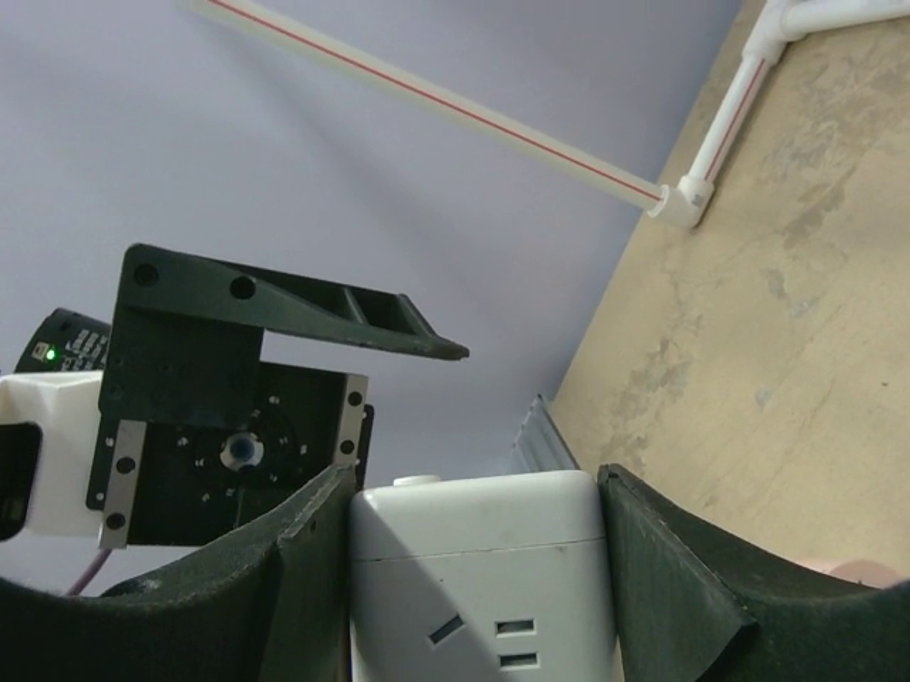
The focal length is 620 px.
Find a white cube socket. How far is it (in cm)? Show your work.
Pixel: (479, 550)
Edge pixels: (352, 580), (607, 575)
Size in pixels = sqrt((607 - 352)^2 + (580 - 575)^2) = 255 px
True size ≈ 4.8 cm
Depth = focal length * true size / size in pixels = 620 * 4.8 / 255 = 11.7 cm
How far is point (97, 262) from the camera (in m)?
0.70
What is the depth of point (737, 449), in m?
0.45
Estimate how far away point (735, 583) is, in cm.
6.9
